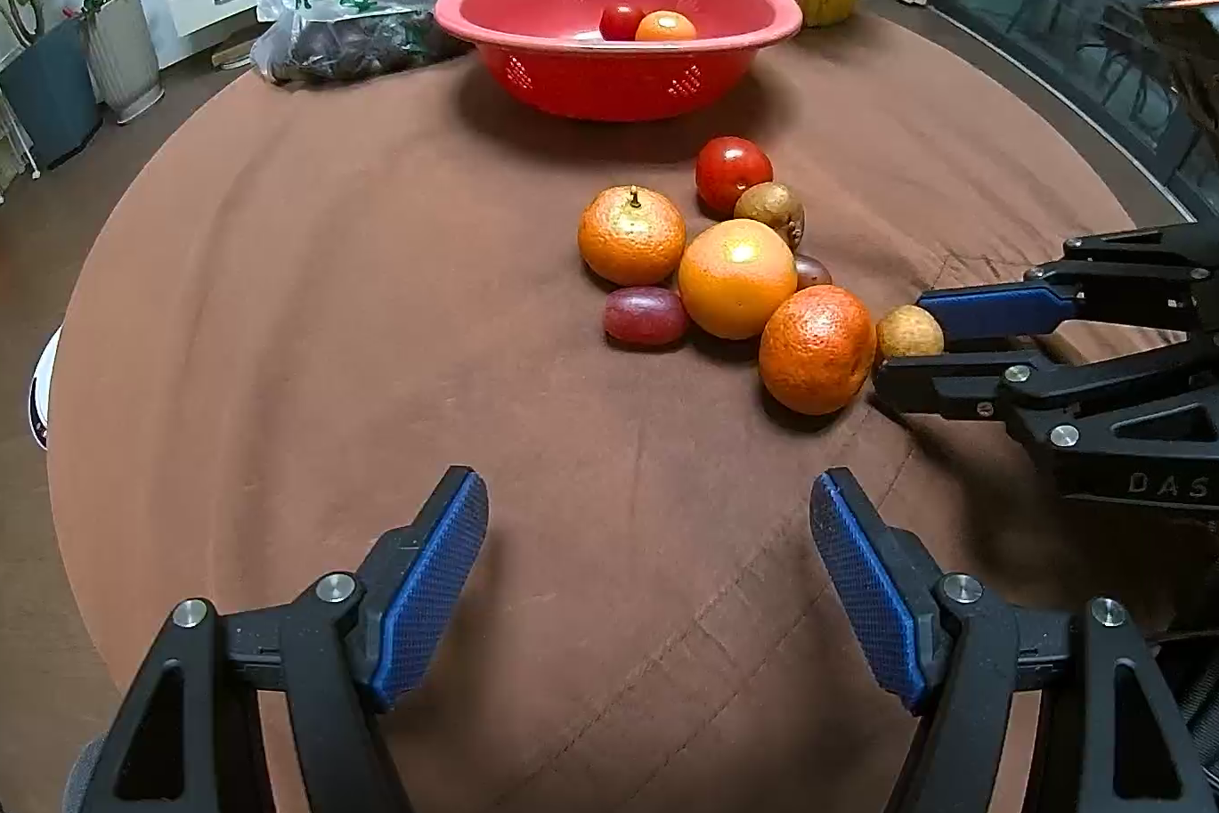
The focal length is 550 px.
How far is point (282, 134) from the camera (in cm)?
25.9
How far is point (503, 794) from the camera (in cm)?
9.2
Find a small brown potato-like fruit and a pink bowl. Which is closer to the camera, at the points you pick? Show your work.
Small brown potato-like fruit: pixel (770, 203), depth: about 19.1 cm
Pink bowl: pixel (532, 14), depth: about 30.8 cm
Compare the depths: 19.1 < 30.8
Answer: small brown potato-like fruit
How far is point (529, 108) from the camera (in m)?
0.27
